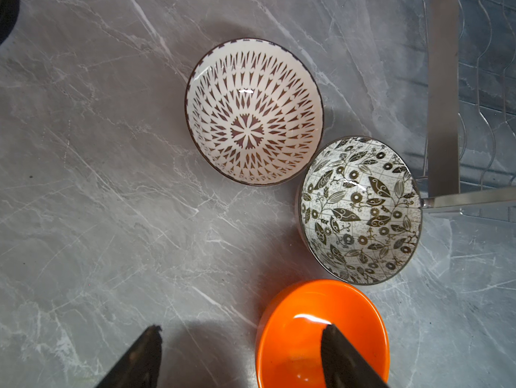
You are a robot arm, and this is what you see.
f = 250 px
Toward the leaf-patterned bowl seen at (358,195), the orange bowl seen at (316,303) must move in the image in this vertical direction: up.
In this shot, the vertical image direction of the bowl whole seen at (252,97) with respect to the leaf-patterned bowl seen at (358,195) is up.
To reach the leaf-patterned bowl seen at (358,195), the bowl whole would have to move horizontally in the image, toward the right.
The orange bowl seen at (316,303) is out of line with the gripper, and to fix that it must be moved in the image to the left.
